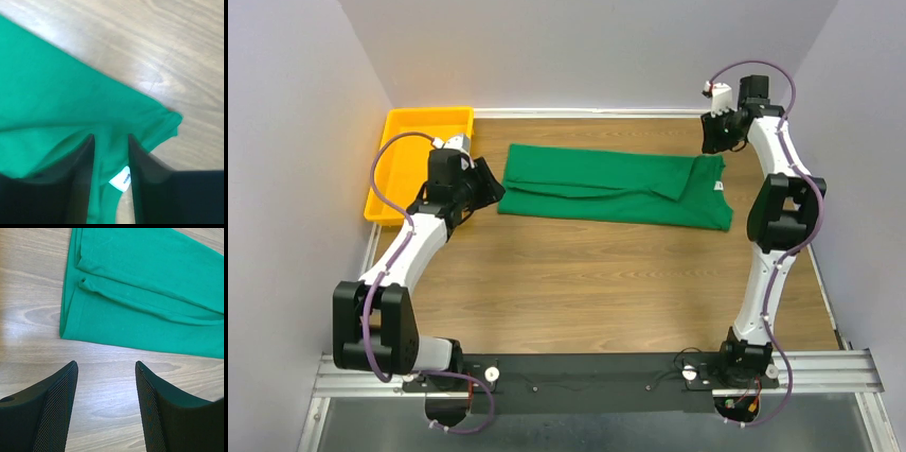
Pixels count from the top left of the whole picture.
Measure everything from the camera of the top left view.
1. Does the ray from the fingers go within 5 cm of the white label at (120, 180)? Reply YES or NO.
NO.
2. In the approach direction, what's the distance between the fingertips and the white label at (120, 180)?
12 mm.
